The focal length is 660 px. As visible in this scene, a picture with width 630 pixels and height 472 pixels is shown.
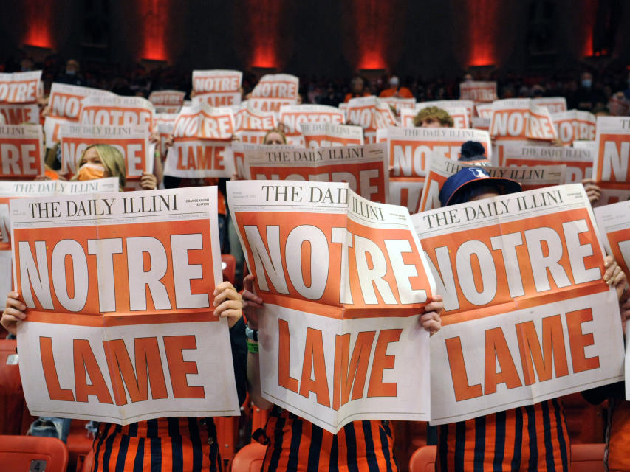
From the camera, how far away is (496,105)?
19.7 feet

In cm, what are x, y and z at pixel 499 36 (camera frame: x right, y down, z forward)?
(635, -688, 2275)

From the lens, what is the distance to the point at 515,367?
2023 mm

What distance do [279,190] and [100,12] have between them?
21.8m

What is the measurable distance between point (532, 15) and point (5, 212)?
72.8 feet

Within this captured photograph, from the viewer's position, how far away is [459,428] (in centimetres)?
207

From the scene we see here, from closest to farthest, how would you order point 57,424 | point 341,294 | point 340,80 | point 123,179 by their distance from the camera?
point 341,294, point 57,424, point 123,179, point 340,80

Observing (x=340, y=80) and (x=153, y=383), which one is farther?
(x=340, y=80)

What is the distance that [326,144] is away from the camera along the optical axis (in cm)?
483

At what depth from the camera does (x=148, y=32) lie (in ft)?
72.3

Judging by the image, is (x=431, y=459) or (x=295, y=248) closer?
(x=295, y=248)

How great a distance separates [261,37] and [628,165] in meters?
20.2

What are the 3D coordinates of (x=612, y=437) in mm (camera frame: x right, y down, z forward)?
(956, 649, 2129)

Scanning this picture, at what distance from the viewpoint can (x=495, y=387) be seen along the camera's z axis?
2018 mm

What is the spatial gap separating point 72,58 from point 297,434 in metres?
21.7

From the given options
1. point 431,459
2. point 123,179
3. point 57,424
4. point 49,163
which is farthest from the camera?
point 49,163

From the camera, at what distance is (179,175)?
5249mm

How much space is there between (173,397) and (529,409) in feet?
3.63

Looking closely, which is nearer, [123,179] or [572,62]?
[123,179]

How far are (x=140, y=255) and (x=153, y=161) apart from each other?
3.79m

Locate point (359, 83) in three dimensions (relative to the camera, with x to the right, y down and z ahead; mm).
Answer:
(736, -2536, 10963)

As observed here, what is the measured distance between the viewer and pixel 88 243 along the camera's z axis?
1934mm

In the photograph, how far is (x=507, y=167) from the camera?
3.37 meters
